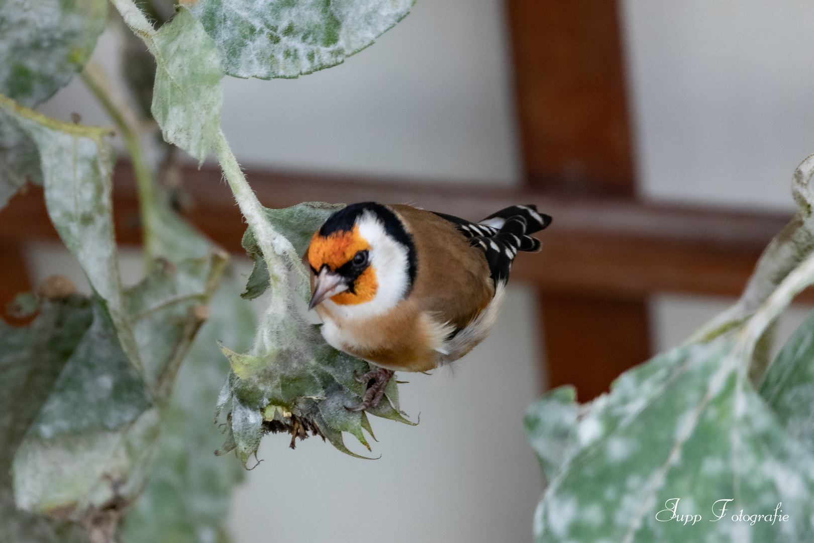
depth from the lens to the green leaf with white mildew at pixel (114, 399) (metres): 0.35
